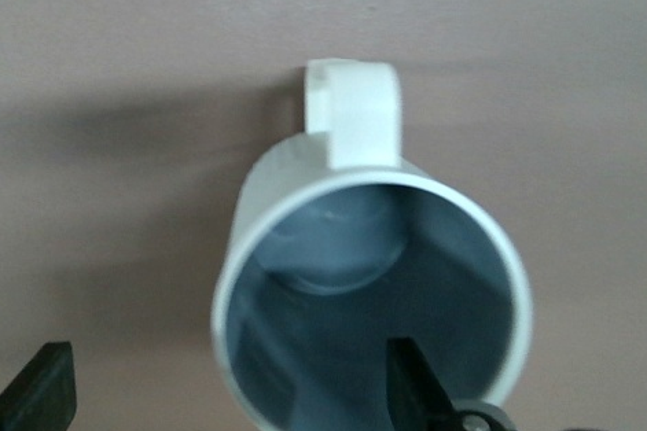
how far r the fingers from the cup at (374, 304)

0.071 m.

